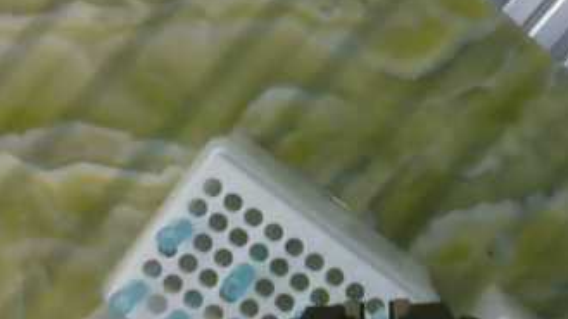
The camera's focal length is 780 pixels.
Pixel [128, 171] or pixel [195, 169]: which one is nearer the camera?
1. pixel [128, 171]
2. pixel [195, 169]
2. pixel [195, 169]

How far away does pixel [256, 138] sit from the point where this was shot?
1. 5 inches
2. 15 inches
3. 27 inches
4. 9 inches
2. 15 inches

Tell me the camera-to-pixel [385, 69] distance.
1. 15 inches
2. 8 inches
1. 15 inches

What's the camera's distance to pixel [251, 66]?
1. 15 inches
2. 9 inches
1. 15 inches

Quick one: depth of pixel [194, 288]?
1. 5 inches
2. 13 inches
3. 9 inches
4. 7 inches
2. 13 inches

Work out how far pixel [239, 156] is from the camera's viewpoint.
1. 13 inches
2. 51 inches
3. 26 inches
1. 13 inches

